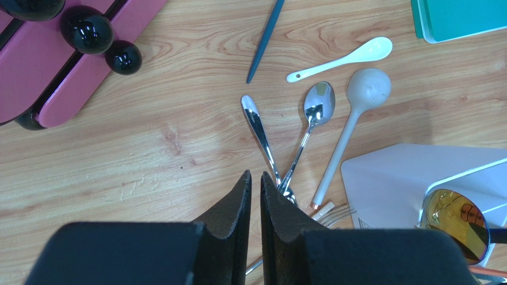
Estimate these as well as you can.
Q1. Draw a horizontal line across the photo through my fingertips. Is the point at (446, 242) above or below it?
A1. below

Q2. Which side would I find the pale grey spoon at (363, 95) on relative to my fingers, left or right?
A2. right

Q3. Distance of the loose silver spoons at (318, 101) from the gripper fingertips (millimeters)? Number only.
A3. 175

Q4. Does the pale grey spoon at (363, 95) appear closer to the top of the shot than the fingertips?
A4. yes

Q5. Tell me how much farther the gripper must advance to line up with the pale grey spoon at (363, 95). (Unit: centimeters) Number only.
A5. 14.2

